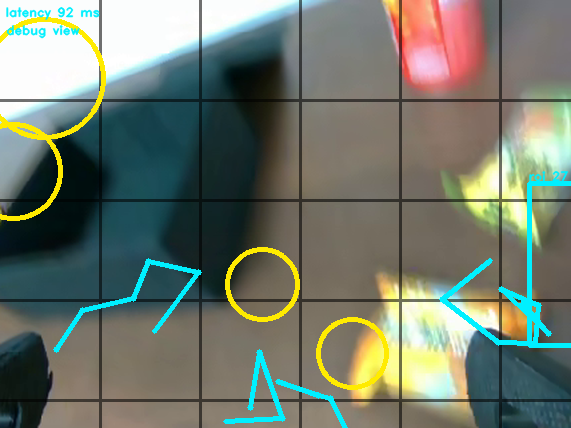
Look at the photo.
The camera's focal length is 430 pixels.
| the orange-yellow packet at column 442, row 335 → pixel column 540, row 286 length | 6.5 cm |
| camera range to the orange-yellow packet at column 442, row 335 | 20.6 cm |
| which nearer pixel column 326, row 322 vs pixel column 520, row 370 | pixel column 520, row 370 |
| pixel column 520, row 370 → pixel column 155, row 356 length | 25.9 cm |
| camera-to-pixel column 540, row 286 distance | 22.9 cm |
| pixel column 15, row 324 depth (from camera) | 37.2 cm |
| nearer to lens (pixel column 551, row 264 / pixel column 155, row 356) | pixel column 551, row 264 |
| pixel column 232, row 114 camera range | 35.8 cm |
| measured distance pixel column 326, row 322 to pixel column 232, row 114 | 18.9 cm |
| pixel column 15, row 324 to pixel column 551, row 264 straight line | 41.2 cm |
